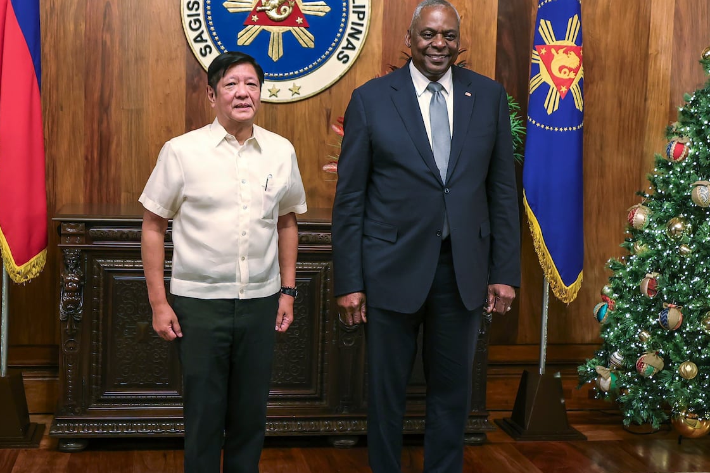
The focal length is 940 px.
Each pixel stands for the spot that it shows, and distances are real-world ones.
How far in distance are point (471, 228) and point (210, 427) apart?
97 cm

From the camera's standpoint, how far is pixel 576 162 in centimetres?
404

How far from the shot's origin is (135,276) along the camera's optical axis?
3678mm

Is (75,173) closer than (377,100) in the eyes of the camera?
No

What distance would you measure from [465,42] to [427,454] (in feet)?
6.81

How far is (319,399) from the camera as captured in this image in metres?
3.87

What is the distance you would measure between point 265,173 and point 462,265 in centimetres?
66

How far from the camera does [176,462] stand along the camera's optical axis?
11.9 ft

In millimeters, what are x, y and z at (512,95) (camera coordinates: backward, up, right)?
(-4451, 667, 744)

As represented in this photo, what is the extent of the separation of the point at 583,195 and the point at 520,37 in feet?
2.67

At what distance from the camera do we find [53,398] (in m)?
4.20

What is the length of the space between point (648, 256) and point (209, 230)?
7.24ft

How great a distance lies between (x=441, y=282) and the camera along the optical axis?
286 centimetres

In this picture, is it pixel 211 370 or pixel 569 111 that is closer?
pixel 211 370

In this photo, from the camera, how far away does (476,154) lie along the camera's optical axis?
285cm

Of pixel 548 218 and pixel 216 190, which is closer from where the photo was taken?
pixel 216 190

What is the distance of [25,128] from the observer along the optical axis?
3.71 metres

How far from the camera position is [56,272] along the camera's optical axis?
13.7 feet

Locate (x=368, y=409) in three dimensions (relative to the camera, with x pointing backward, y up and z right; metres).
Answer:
(-3.03, -0.56, 0.04)

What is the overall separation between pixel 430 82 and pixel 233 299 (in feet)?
2.94

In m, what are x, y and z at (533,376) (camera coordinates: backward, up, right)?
(-4.19, -0.62, 0.79)
